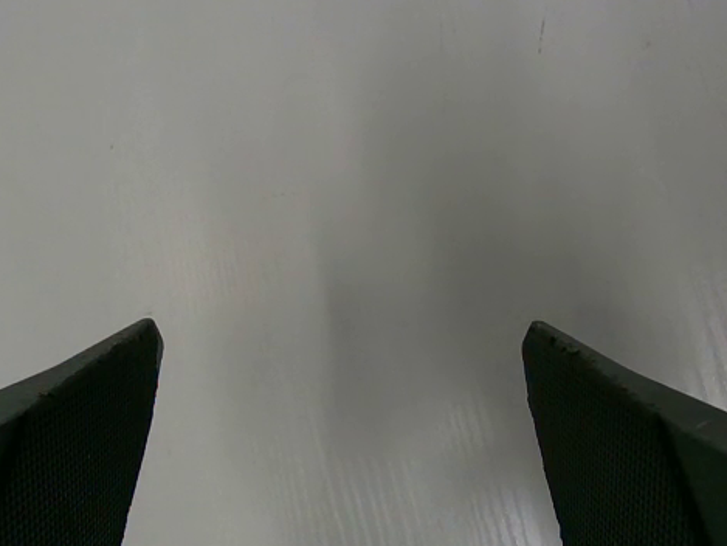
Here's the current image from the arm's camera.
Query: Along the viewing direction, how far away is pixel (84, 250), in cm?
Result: 28.7cm
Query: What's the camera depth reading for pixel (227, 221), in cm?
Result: 25.6cm
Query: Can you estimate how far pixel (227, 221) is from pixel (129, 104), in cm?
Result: 8.8cm
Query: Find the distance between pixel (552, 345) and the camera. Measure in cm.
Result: 13.6cm
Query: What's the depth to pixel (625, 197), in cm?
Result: 19.6cm
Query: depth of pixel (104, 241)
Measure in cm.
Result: 28.3cm
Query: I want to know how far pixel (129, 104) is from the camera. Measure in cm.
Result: 29.2cm
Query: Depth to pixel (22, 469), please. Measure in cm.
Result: 8.6cm
